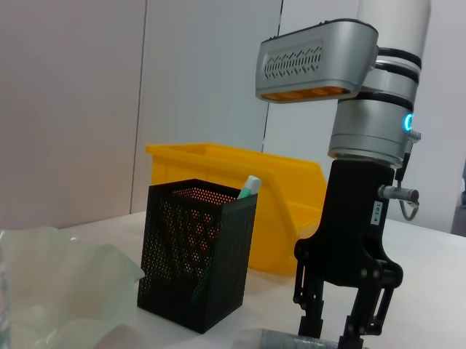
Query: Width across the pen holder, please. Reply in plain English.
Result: 97mm
